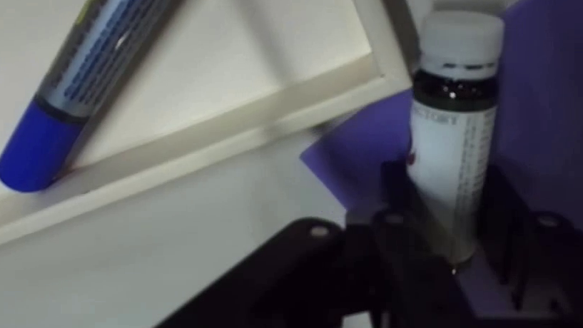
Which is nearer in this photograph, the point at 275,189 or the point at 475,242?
the point at 475,242

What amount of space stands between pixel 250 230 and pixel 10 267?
101 millimetres

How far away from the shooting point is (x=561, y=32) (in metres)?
0.153

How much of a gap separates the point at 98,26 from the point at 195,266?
103 millimetres

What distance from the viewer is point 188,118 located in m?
0.186

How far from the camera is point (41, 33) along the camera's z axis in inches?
7.02

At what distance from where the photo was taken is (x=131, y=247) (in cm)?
21.7

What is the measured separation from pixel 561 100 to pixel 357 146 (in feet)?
0.229

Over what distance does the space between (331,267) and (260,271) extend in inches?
0.73

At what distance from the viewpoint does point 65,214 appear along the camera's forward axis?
0.601 ft

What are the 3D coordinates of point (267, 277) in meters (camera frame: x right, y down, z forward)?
(-0.004, 0.022, 0.106)

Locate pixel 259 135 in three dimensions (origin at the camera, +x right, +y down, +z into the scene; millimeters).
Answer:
(-10, -9, 163)

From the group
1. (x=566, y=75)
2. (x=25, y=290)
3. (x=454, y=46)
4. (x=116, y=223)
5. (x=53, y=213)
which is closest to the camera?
(x=454, y=46)

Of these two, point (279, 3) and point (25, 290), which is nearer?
point (279, 3)

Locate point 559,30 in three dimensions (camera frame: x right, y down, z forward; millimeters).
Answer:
(83, -42, 153)

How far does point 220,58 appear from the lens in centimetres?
17.4

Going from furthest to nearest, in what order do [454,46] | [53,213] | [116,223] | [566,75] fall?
[116,223] > [53,213] > [566,75] > [454,46]

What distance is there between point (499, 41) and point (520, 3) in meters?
0.030

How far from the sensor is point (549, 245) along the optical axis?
0.112 m

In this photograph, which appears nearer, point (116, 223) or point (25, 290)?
point (116, 223)

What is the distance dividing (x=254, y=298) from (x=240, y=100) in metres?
0.094

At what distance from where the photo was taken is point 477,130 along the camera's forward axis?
138mm

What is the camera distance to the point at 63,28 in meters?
0.177
